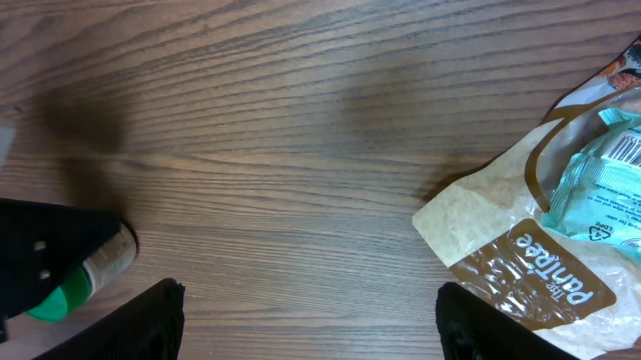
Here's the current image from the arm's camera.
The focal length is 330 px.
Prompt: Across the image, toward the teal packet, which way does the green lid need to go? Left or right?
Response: right

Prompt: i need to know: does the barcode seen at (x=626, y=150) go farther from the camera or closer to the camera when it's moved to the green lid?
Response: farther

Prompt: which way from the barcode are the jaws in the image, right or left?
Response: left

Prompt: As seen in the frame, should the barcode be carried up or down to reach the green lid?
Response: down

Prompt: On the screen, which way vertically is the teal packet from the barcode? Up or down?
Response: down

